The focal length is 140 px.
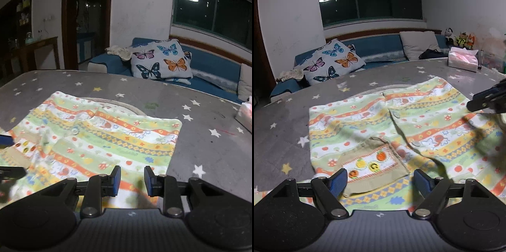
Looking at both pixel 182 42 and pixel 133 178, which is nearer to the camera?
pixel 133 178

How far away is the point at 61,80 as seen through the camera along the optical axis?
466 mm

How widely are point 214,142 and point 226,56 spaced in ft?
6.62

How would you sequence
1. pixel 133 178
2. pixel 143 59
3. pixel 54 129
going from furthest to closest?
pixel 143 59, pixel 54 129, pixel 133 178

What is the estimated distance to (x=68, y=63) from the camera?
2.22m

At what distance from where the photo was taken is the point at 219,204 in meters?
0.05

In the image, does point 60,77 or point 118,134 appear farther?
point 60,77

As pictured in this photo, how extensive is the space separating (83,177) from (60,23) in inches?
101.47

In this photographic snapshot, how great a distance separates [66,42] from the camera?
6.447 ft

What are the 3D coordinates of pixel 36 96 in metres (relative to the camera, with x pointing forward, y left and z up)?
(0.375, 0.273, 0.092)

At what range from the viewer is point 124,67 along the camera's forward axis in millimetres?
1452

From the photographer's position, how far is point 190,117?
1.023 ft

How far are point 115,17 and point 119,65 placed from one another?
910 mm

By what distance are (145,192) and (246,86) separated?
72.49 inches

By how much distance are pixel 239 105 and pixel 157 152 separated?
41.9 cm

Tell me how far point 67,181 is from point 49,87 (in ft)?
1.43

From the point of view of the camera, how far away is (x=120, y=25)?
63.00 inches

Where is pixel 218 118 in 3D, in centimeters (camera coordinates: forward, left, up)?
(31.7, -24.0, 2.2)

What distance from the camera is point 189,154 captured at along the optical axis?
0.742ft

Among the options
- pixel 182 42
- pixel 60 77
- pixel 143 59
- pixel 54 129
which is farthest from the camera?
pixel 182 42

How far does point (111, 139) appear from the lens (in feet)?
0.81

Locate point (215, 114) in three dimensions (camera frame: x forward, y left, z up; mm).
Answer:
(330, -240, 33)
